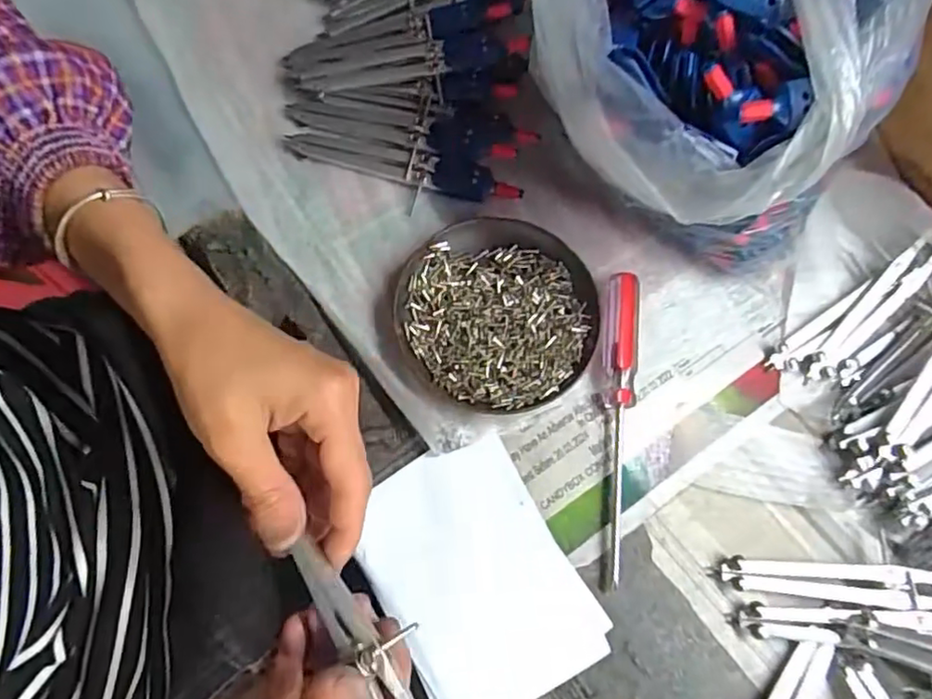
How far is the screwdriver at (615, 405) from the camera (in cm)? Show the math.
Opposite edges: (623, 271), (613, 589)
True size across the view ~ 18.0 cm
Apparent size = sqrt((623 - 613)**2 + (589 - 271)**2) = 318 px
Focal length ~ 630 px
Depth = focal length * true size / apparent size = 630 * 18.0 / 318 = 35.7 cm
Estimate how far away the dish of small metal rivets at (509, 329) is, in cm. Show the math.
Opposite edges: (393, 317), (600, 317)
True size across the view ~ 12.2 cm
Apparent size = 600 - 393 = 207 px
Depth = focal length * true size / apparent size = 630 * 12.2 / 207 = 37.1 cm
